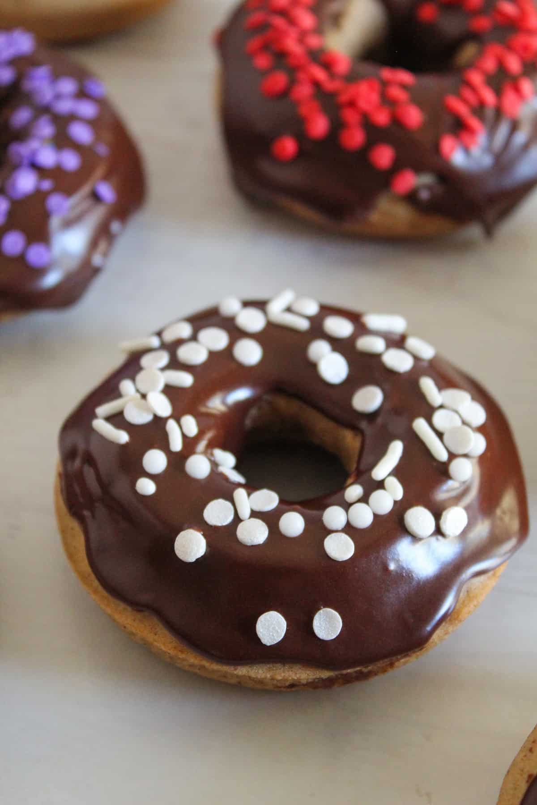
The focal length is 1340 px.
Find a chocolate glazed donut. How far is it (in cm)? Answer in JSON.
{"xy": [262, 542], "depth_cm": 21.8}
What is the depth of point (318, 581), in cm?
21.5
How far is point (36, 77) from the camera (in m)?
0.287
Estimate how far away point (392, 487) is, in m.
0.223
